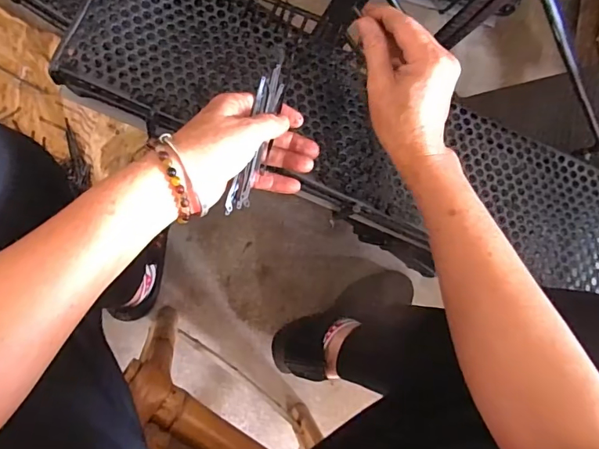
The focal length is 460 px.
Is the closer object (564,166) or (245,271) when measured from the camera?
(564,166)

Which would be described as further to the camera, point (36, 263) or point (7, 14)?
point (7, 14)

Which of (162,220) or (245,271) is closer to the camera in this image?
(162,220)

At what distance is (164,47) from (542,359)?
37.5 centimetres

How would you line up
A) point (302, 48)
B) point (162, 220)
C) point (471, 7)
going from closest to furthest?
point (162, 220), point (471, 7), point (302, 48)

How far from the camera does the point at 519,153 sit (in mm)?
481

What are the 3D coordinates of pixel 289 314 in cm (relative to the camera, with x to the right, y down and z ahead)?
(-1.9, 14.5, 77.5)

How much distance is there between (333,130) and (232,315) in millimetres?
425

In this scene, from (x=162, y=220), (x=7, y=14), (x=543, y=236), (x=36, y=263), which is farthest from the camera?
(x=7, y=14)

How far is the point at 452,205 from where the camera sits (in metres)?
0.342

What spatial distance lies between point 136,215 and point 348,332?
1.427 ft

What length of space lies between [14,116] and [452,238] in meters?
0.675

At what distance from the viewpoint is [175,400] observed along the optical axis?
477 millimetres

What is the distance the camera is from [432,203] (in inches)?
13.79

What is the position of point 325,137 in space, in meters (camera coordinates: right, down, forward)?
(0.024, -0.084, 0.432)

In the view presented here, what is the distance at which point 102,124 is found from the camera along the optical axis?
0.653 metres

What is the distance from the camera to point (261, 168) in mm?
362

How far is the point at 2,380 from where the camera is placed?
244 mm

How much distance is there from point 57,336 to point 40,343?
0.44 inches

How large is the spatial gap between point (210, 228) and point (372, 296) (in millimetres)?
279

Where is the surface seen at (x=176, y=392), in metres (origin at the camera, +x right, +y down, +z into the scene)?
(-0.127, 0.170, 0.485)

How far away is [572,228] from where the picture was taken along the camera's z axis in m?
0.492

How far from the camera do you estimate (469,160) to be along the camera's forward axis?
0.468 meters
